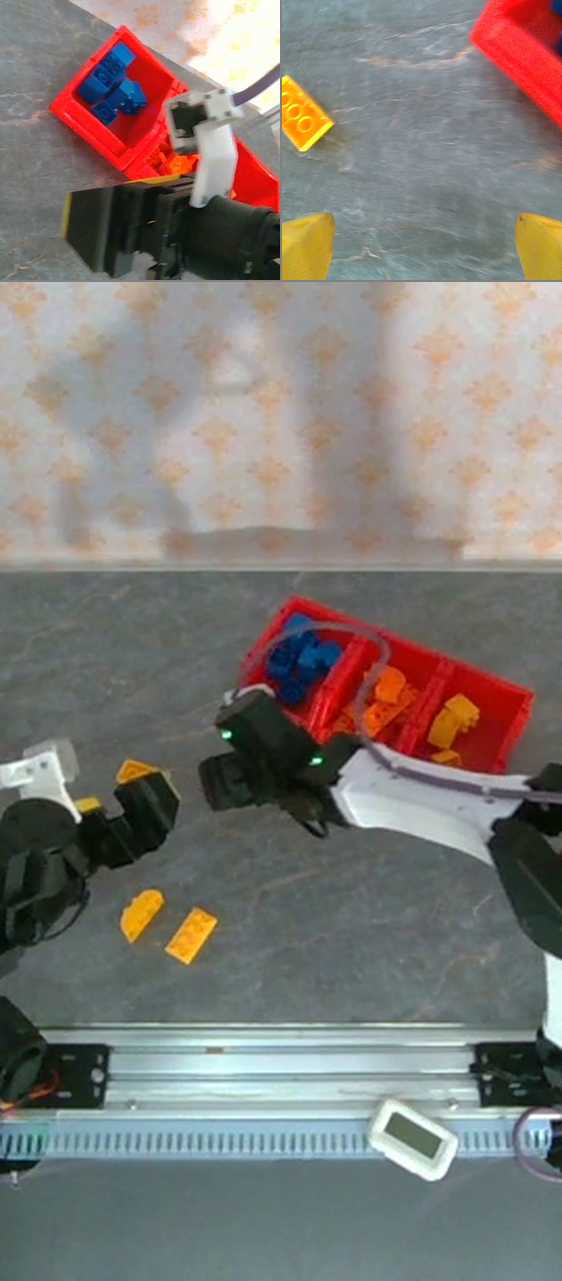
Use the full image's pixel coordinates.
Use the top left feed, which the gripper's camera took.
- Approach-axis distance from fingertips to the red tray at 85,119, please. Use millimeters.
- 310 mm
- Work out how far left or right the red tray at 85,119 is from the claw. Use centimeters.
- left by 1.6 cm
